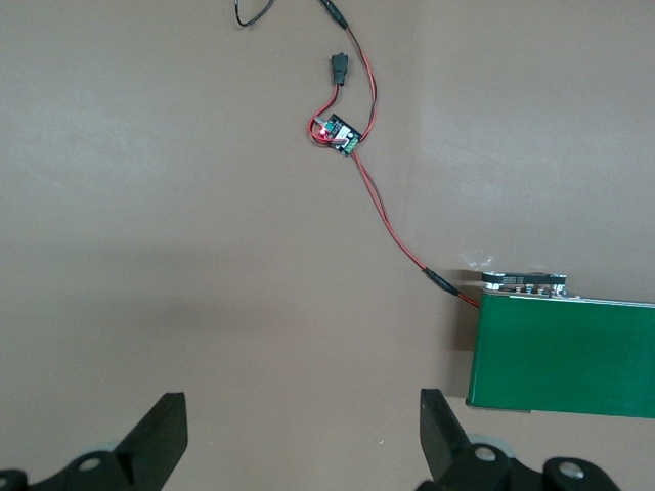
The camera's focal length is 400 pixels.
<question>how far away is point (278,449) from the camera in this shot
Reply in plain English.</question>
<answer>The picture puts point (278,449) at a depth of 588 millimeters.</answer>
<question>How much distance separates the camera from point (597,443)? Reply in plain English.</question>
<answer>Along the camera's viewing axis, point (597,443) is 594 millimeters out.</answer>
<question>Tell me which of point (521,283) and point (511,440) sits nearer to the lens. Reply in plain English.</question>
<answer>Between point (521,283) and point (511,440), the one that comes first in depth is point (521,283).</answer>
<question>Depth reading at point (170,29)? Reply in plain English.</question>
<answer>The camera depth at point (170,29) is 514 millimeters.</answer>
